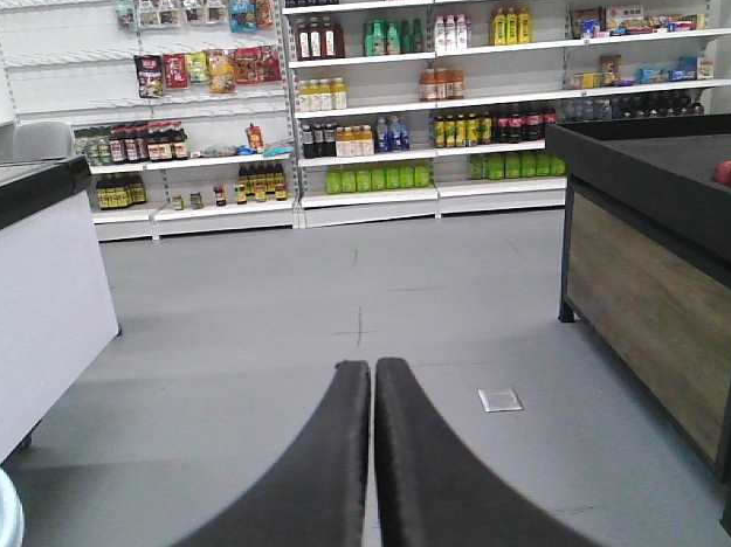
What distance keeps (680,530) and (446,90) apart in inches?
116.21

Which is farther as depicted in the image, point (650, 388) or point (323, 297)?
point (323, 297)

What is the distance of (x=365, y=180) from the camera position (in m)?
3.849

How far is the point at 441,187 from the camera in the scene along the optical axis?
152.83 inches

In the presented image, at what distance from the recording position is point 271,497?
71mm

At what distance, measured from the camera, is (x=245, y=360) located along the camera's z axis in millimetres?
2163

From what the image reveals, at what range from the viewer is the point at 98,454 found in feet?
5.591

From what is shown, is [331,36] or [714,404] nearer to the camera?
[714,404]

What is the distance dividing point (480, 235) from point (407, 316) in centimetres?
113.0

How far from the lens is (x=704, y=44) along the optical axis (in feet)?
12.307

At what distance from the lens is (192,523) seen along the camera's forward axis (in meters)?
1.426

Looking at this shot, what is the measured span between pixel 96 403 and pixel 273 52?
258.9 centimetres

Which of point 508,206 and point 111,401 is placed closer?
point 111,401

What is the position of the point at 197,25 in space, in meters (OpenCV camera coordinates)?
(-1.077, -1.592, 3.682)

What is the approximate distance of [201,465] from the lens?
161.8cm

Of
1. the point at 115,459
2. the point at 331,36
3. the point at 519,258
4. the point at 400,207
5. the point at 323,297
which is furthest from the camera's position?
the point at 400,207

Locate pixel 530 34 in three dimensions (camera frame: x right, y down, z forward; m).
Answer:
(1.052, -1.530, 3.670)

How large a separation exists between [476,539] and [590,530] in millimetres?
1451

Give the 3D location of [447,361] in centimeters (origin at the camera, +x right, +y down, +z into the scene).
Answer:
(28.8, 31.2, 204.7)

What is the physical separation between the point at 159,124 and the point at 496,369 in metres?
2.824

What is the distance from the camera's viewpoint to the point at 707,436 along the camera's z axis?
1330mm

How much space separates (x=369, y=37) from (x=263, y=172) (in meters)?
1.099

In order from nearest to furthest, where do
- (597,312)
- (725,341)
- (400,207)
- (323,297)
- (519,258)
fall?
1. (725,341)
2. (597,312)
3. (323,297)
4. (519,258)
5. (400,207)
